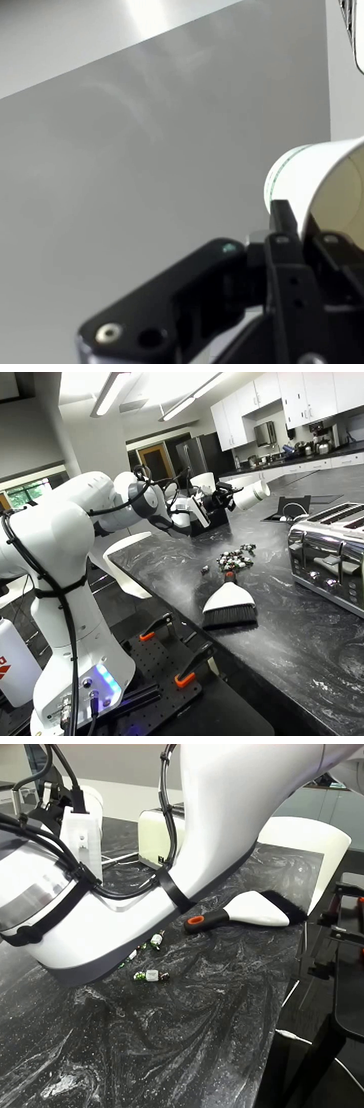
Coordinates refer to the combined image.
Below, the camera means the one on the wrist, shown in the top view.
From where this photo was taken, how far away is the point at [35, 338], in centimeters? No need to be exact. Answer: About 94cm.
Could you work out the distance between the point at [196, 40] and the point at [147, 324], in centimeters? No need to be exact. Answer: About 69cm.
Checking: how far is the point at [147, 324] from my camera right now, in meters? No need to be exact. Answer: About 0.09m.
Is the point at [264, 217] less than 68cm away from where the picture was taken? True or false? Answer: False.
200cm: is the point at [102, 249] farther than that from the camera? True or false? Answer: False.
